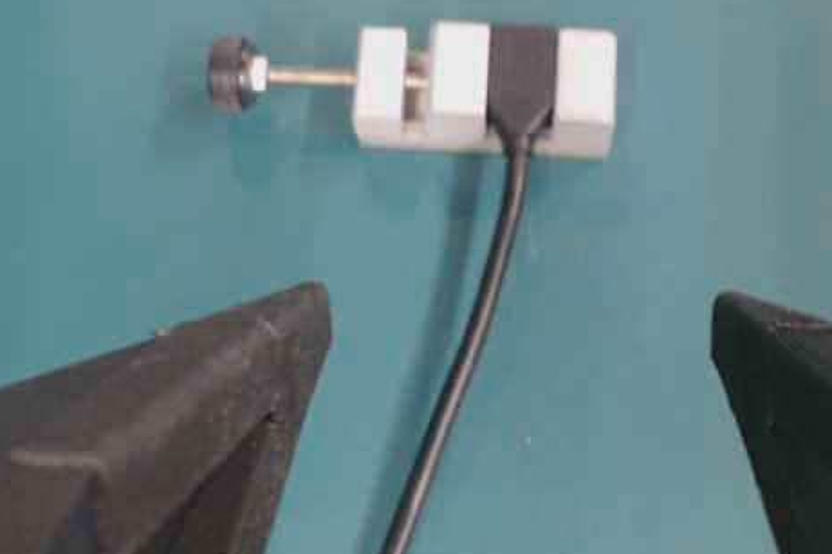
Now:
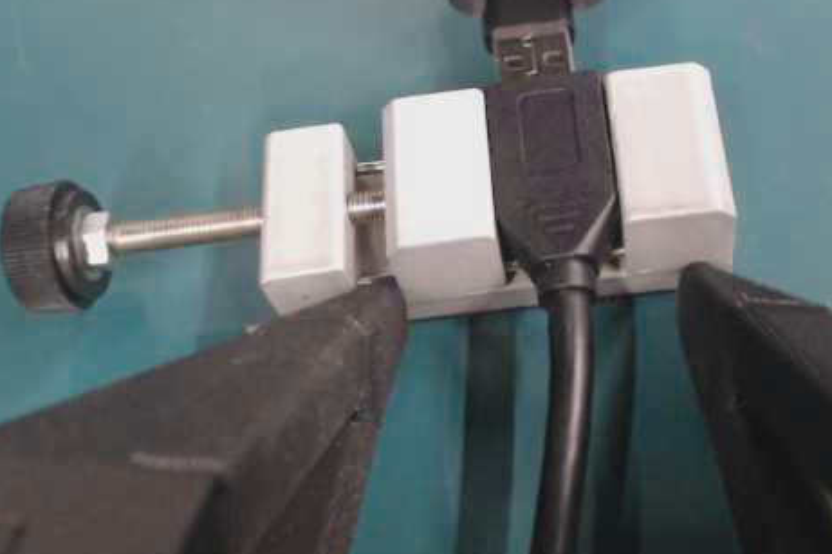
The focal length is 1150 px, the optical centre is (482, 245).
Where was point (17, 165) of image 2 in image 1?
[186, 20]
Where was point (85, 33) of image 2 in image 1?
out of view
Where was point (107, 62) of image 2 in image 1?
out of view
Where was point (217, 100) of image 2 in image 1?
out of view
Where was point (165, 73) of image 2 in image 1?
out of view
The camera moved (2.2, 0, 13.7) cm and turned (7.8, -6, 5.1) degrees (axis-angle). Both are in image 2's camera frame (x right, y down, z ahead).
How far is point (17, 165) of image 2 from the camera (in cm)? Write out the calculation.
Same point in image 1: (186, 20)
Lens distortion: small
With the camera's turn undone = (186, 20) rotated by (-7.8, 6, -5.1) degrees = (304, 203)
Disparity in x = 304 - 17 = 287 px
Pixels from centre = 304 - 482 = -178 px
Depth = (focal length * move right - pixels from centre * move ahead) / disparity = (1150 * 2.2 - (-178) * 13.7) / 287 = (2530 - (-2438.6)) / 287 = 4968.6 / 287 = 17.3 cm
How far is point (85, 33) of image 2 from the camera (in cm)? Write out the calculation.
Same point in image 1: out of view, so can't triangulate
Depth by eye: about 18.0 cm
